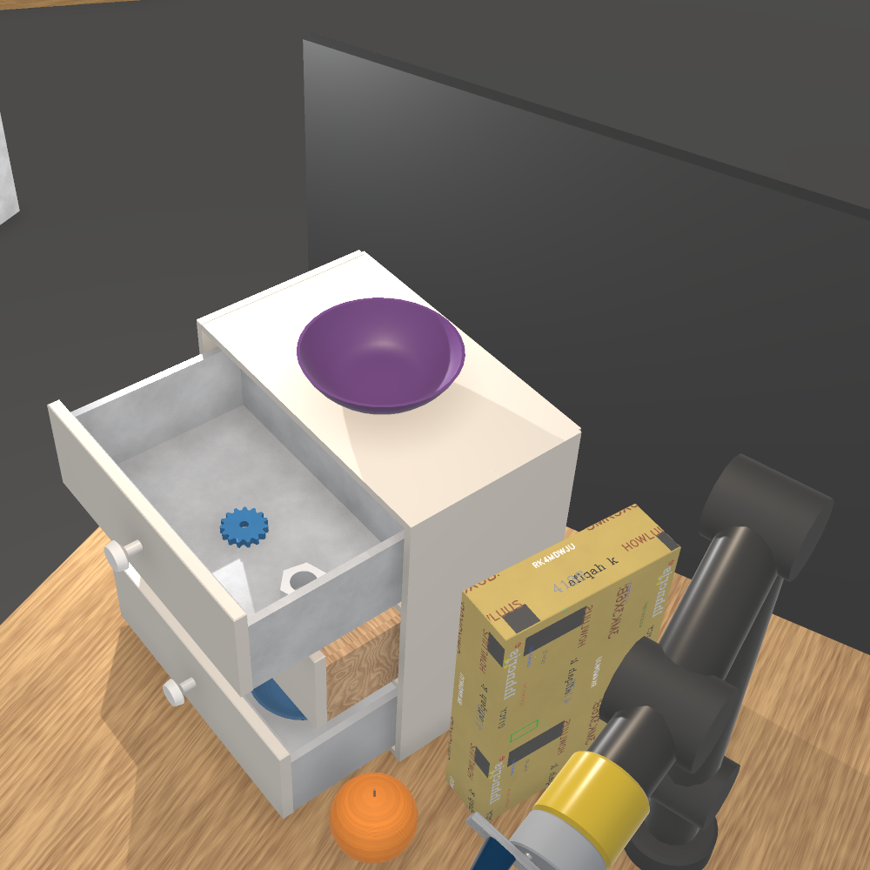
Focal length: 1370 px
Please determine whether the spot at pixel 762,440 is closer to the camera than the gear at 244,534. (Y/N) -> N
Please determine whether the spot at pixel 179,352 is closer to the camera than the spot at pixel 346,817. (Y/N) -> N
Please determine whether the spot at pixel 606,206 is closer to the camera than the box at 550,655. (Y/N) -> N
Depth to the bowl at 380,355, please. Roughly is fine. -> 4 ft
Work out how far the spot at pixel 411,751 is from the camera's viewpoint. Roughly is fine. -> 5 ft
